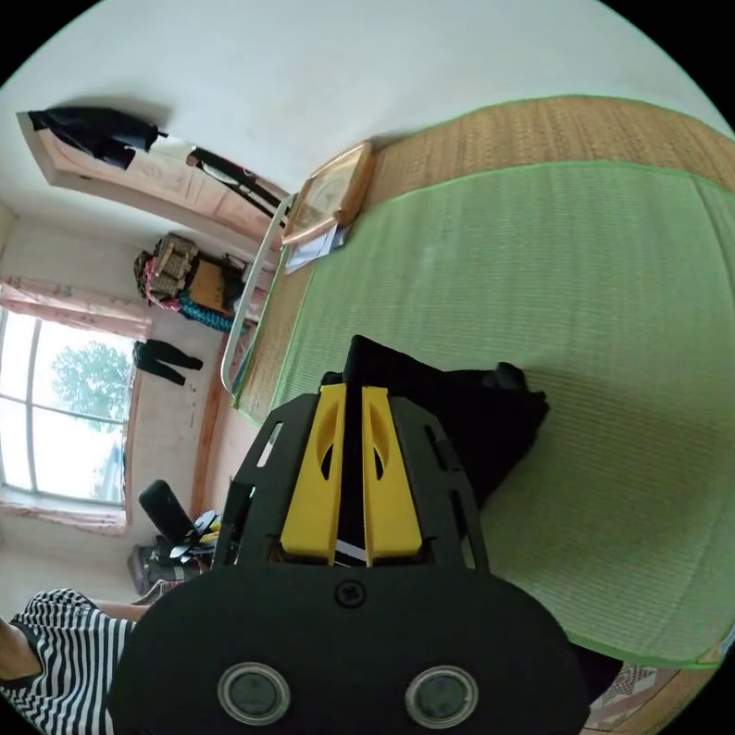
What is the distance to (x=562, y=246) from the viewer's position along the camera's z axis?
11.32 inches

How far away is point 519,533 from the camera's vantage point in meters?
0.233

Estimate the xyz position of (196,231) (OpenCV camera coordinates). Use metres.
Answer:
(-1.161, -0.982, 1.446)

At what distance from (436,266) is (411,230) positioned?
12.4cm

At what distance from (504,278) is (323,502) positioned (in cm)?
39.0

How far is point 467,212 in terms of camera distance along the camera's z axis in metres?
0.409

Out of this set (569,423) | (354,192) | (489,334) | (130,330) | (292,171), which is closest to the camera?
(569,423)

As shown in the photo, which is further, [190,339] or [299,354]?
[190,339]

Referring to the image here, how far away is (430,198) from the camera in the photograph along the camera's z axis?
47.7cm

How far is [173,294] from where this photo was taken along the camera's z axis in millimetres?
1597

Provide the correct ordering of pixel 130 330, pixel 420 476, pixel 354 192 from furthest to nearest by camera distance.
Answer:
pixel 130 330 → pixel 354 192 → pixel 420 476

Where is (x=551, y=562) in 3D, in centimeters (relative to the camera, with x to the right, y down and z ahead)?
(21.4, 20.9, 19.5)

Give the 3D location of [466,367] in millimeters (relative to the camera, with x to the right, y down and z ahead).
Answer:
(139, -1, 353)

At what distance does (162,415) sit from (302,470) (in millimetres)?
3029

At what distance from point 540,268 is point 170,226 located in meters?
2.114

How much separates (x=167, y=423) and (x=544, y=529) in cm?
310.8

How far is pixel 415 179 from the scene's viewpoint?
0.523 metres

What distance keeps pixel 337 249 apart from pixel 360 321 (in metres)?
0.267

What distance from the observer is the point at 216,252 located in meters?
1.791

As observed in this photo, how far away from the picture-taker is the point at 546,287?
0.297 m

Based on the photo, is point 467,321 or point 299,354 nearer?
point 467,321

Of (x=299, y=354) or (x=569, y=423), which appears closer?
(x=569, y=423)

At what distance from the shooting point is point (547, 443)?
250 mm
